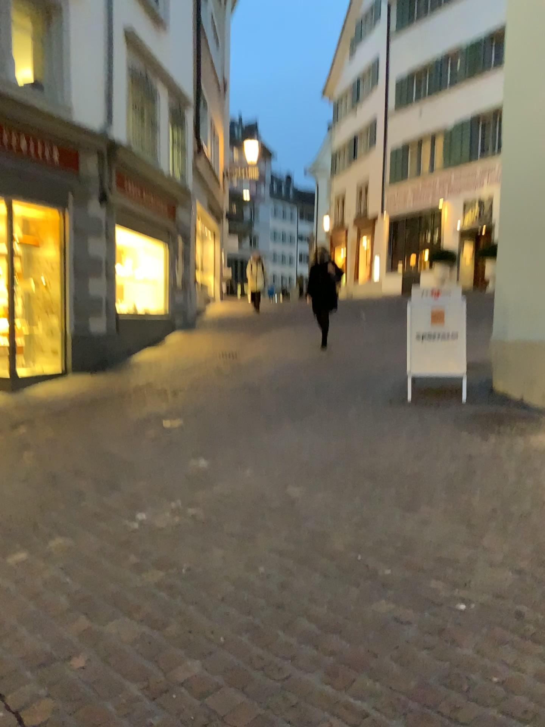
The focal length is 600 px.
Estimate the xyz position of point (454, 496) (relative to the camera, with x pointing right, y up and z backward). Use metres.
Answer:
(1.00, -0.78, -3.29)

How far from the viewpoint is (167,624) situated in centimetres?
224

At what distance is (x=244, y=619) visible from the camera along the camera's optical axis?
2232mm

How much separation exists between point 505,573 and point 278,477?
5.21 feet

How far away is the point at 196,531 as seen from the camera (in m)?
3.04

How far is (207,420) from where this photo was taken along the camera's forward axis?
4.84 m

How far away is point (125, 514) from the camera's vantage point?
335 cm

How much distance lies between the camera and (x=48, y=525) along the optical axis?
129 inches

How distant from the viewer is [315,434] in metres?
4.38

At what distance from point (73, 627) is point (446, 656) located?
4.39 feet

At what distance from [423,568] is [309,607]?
0.55m

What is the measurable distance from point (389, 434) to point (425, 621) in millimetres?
2234

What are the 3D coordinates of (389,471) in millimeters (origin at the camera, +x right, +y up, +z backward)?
(732, -721, -3732)

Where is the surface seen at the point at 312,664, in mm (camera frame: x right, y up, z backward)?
(131, -993, -1927)

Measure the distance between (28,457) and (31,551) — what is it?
65.0 inches

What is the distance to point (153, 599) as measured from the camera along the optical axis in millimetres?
2428

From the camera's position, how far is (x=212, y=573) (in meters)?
2.60
